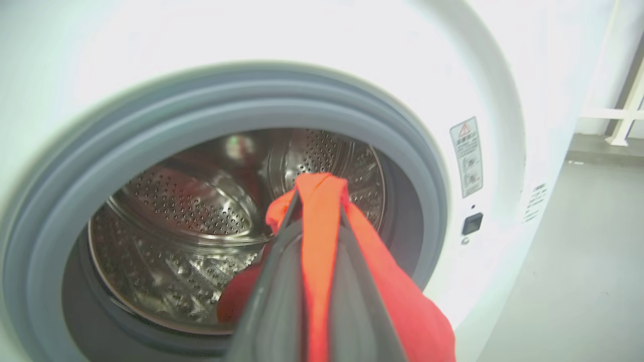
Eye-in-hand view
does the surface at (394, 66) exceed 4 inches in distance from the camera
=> yes
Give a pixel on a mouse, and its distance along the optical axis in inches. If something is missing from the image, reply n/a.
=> n/a
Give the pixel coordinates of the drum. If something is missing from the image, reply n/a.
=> (190, 201)
